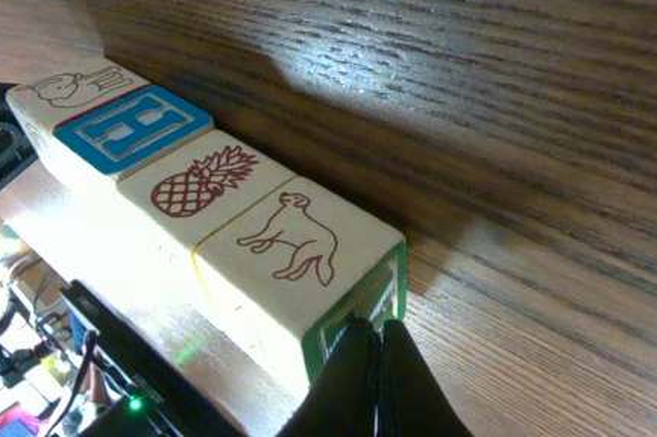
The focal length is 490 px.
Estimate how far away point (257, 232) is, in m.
0.097
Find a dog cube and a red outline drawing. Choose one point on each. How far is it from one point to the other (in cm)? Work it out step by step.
Dog cube: at (302, 264), depth ≈ 9.1 cm
Red outline drawing: at (292, 229), depth ≈ 9.8 cm
Difference across the image ≈ 0.6 cm
Depth difference = 9.8 − 9.1 = 0.7 cm
Straight-line distance = √(difference across the image² + depth difference²) = √(0.6² + 0.7²) = 0.9 cm
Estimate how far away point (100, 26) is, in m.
0.147
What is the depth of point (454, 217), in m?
0.091
